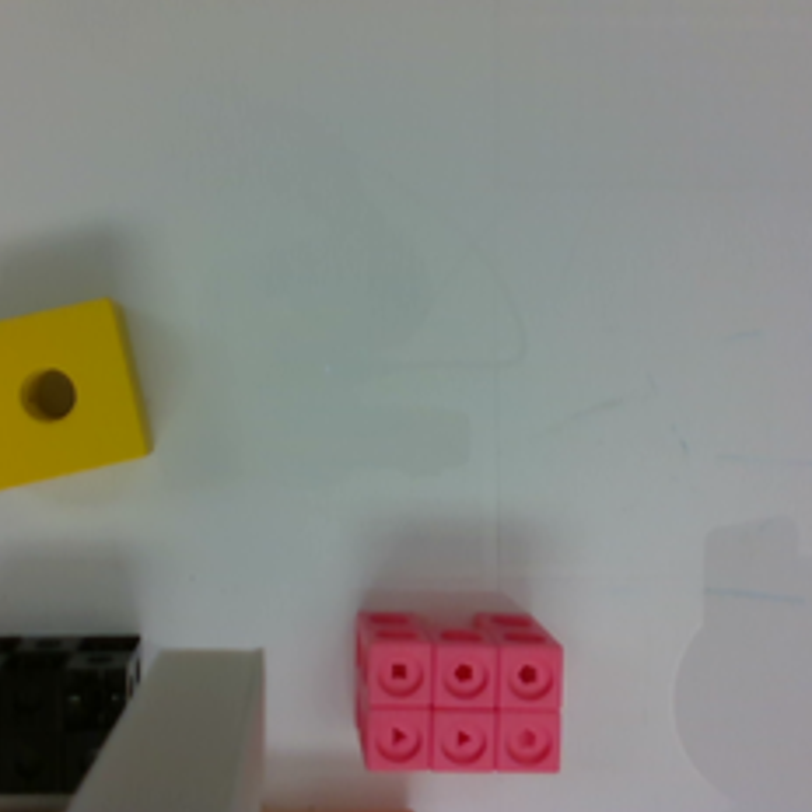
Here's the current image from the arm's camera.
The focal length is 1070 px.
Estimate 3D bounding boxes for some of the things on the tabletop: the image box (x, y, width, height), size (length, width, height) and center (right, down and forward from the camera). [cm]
black cube block: [0, 637, 80, 95]; [2.0, 1.7, 3.6]; [-11.3, 8.5, 32.9] cm
black cube block: [66, 637, 74, 95]; [2.1, 2.0, 3.6]; [-9.3, 8.5, 33.3] cm
pink cube block: [357, 612, 77, 95]; [2.2, 2.1, 4.0]; [-0.6, 7.8, 34.2] cm
pink cube block: [476, 612, 88, 98]; [2.3, 2.0, 4.0]; [3.4, 7.9, 34.7] cm

